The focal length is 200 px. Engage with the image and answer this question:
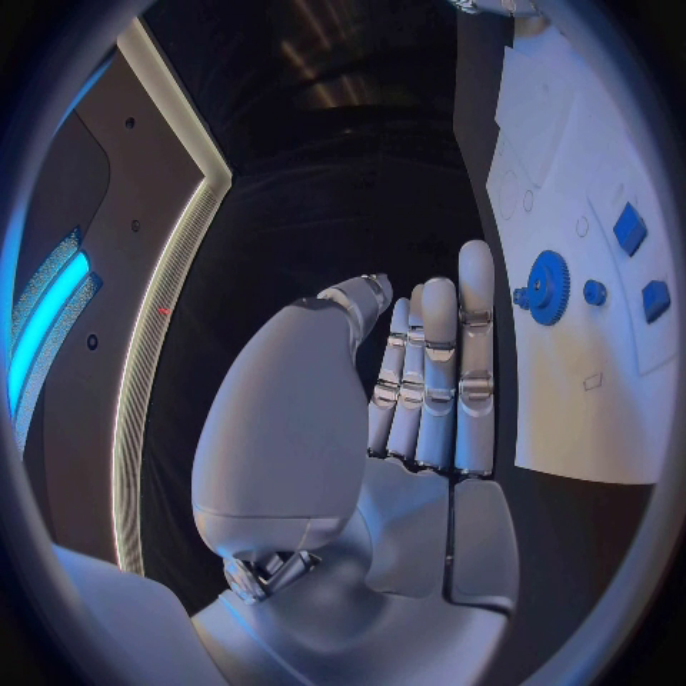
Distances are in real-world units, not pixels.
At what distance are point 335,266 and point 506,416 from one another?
0.831 meters

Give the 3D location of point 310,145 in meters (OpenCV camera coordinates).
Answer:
(-0.282, -1.282, 1.236)

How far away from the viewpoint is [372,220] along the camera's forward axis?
929mm

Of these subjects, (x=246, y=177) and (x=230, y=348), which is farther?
(x=246, y=177)

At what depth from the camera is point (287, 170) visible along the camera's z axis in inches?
48.21

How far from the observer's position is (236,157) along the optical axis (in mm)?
1288

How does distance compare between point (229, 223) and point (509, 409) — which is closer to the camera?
point (509, 409)

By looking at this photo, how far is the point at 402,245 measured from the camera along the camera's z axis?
85.7 centimetres

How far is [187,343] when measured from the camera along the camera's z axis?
0.982 metres

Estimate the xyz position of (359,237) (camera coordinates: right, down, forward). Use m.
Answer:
(0.068, -0.424, 0.915)

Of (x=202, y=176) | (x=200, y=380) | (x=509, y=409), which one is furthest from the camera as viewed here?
(x=202, y=176)

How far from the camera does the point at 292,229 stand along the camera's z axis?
102.7 cm

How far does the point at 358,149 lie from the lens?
111.3 cm

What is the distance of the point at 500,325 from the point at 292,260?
943 millimetres

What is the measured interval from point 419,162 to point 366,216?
1.785ft

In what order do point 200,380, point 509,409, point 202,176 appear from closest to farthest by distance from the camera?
point 509,409 < point 200,380 < point 202,176

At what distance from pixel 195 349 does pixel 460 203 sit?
166.1 centimetres

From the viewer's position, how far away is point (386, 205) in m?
0.938

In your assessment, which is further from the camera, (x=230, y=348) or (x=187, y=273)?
(x=187, y=273)

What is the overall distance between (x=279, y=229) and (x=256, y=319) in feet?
1.569

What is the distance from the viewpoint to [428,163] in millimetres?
978

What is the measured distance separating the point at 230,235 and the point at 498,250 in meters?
1.494

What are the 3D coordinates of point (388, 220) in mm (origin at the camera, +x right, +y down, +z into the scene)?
(217, -507, 910)
